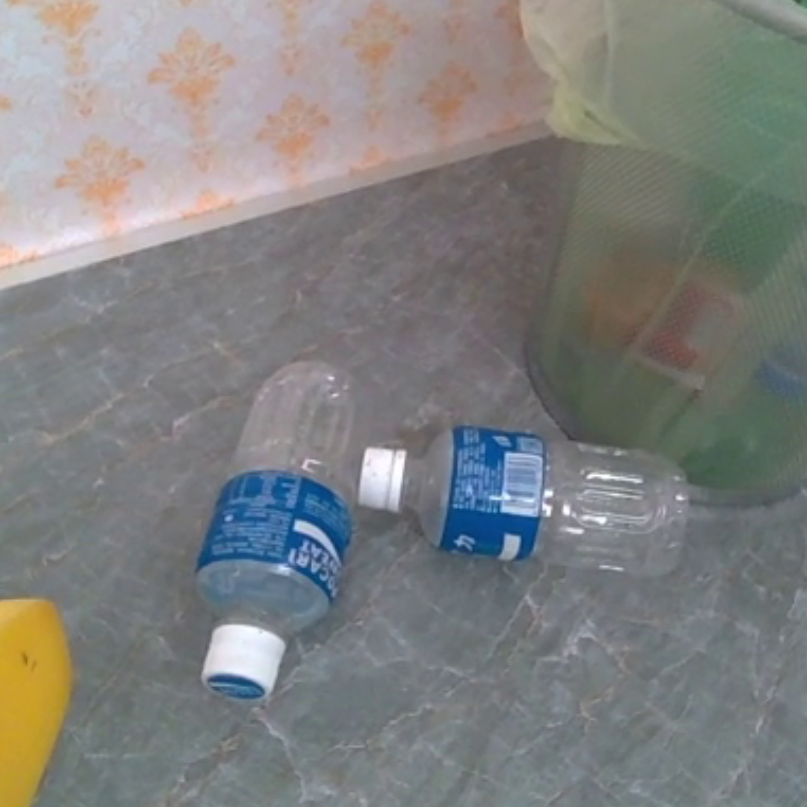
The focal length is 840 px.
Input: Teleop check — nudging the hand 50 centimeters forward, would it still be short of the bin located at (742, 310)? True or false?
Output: false
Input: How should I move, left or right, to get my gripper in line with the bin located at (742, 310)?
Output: right
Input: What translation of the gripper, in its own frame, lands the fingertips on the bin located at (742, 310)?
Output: right: 12.4 centimeters; down: 8.3 centimeters; forward: 27.5 centimeters
